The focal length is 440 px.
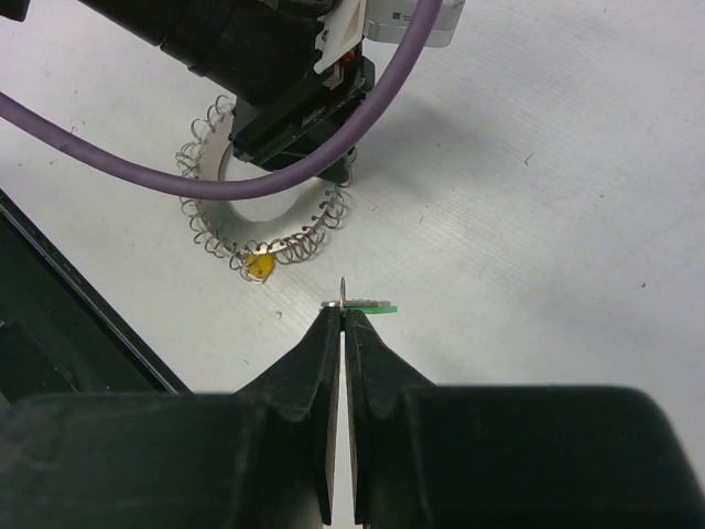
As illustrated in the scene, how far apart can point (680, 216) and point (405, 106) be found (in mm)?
204

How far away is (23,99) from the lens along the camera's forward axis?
0.49 metres

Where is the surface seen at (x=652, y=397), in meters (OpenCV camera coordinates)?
(0.191, 0.085, 0.271)

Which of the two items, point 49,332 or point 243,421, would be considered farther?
point 49,332

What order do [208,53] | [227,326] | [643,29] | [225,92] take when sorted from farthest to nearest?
[225,92] > [227,326] > [643,29] > [208,53]

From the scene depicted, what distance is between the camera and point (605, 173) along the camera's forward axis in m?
0.29

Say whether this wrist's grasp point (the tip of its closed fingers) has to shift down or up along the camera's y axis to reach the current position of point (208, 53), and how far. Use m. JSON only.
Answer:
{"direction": "up", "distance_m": 0.122}

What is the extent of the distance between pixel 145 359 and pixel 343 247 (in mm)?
220

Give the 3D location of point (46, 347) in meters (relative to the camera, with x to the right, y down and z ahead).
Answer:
(-0.311, 0.087, 0.440)

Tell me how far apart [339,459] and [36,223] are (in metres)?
0.41

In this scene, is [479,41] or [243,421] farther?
[479,41]

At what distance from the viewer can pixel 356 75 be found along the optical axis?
22.3cm

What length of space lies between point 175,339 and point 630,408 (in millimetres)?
404

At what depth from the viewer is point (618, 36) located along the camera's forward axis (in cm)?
29.7

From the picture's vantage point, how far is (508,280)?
305 mm

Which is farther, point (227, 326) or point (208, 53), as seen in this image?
point (227, 326)

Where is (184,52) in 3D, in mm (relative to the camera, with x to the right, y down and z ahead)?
(-81, -103, 210)

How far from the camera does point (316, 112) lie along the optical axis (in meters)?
0.24

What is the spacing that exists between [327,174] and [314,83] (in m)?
0.10

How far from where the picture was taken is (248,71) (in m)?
0.22

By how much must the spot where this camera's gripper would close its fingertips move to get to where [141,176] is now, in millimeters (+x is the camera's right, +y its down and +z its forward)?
(-74, -51, 10)

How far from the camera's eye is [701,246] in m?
0.27

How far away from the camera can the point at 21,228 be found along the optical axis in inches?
18.55

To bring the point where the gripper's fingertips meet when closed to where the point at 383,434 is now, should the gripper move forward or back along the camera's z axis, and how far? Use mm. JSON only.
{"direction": "back", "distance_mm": 105}

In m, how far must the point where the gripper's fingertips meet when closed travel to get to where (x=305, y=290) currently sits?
0.21

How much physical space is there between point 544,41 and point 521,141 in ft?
0.25

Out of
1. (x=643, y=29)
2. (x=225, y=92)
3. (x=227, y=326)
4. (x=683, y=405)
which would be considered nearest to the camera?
(x=683, y=405)
